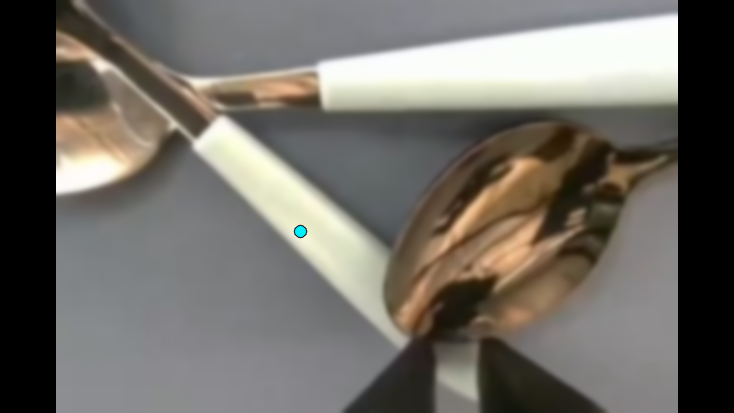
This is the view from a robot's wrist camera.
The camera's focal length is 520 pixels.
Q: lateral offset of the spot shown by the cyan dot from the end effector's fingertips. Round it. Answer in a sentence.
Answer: The lateral offset of the spot shown by the cyan dot from the gripper fingertips is 0.03 metres to the left.
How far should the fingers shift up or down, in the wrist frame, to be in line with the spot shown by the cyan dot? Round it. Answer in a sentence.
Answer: To line the gripper up with the spot shown by the cyan dot in its own frame, it must move 0.03 metres up.
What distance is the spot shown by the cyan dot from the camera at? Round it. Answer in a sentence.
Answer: The z-distance from the camera to the spot shown by the cyan dot is 0.10 metres.
